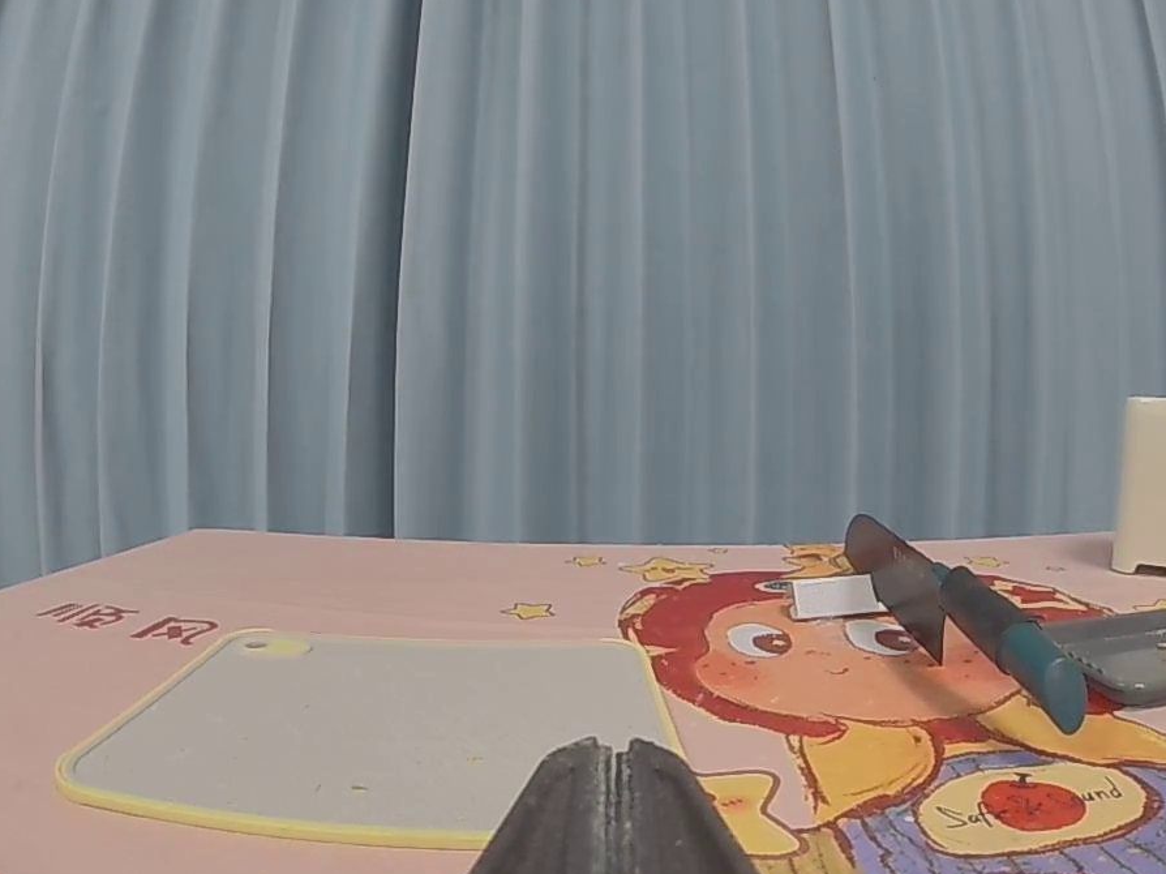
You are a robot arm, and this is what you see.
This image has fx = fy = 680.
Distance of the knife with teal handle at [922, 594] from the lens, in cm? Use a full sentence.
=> The range from the camera to the knife with teal handle at [922, 594] is 36.3 cm.
